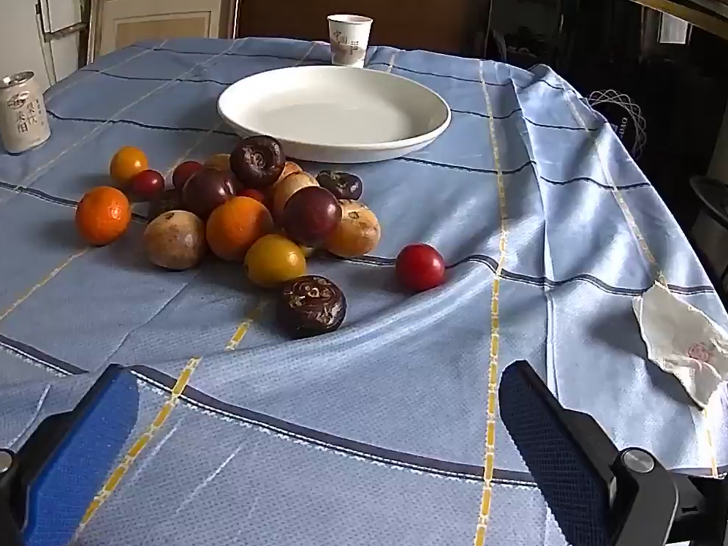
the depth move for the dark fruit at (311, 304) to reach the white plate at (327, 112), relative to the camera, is farther
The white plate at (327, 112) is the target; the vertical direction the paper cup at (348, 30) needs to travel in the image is down.
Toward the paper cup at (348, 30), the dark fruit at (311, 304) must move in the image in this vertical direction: up.
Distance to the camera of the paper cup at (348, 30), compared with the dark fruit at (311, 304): farther.
